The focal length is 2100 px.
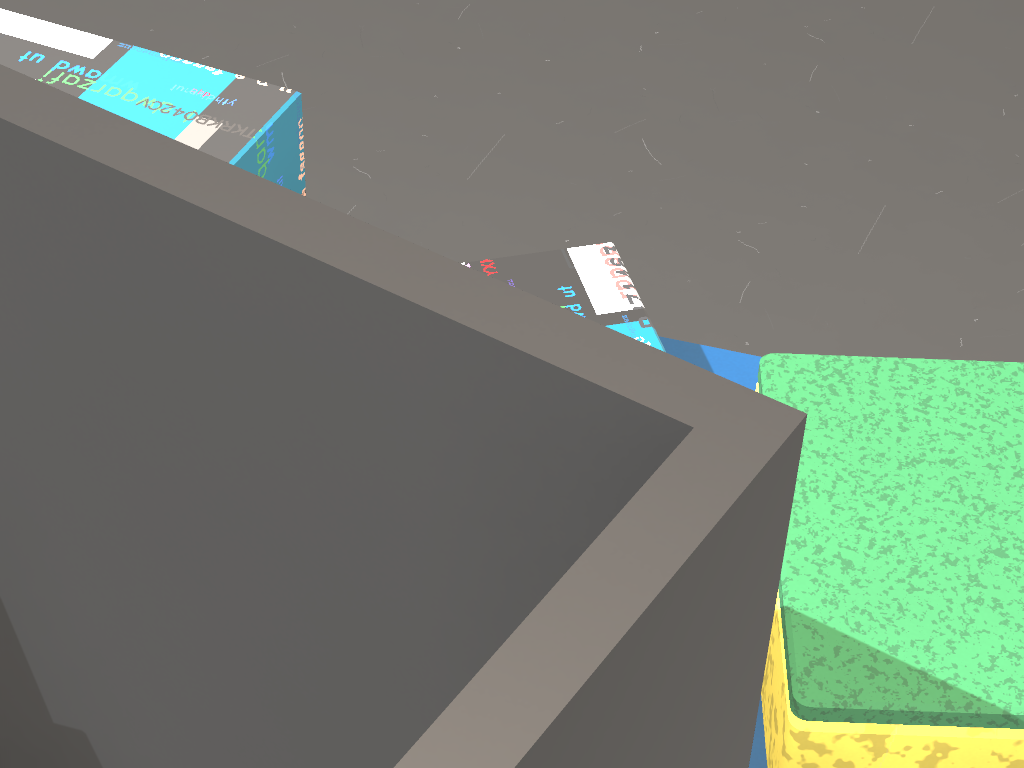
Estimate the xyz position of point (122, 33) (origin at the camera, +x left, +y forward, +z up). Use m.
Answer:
(0.371, 2.001, 0.334)

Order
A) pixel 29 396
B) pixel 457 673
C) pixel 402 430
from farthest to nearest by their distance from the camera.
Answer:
pixel 29 396 > pixel 457 673 > pixel 402 430

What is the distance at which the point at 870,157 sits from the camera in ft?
6.18

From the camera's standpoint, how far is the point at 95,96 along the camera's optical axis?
1.512 ft

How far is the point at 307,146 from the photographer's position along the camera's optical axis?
6.139 feet

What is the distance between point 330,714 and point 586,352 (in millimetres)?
98

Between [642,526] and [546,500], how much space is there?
36 mm

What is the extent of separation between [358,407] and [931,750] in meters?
0.16

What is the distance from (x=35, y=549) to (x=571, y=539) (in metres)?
0.12

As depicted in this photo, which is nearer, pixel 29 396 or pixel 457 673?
pixel 457 673

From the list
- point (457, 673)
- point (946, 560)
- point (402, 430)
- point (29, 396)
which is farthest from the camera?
point (946, 560)

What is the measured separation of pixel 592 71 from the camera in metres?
1.98

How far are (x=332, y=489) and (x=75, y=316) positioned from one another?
4.7cm

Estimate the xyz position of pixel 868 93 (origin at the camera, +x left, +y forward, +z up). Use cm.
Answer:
(-33.3, 196.2, 27.2)

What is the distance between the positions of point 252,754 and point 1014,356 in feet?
4.63

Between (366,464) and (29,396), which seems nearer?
(366,464)

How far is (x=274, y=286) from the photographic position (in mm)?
272

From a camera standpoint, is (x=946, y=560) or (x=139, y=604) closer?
(x=139, y=604)

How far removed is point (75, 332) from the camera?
1.000ft

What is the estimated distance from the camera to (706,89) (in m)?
1.96

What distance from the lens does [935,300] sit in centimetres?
173.4

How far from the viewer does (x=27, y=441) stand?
1.082ft

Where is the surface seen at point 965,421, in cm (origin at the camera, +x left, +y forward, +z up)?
(-9.5, 44.2, -0.8)
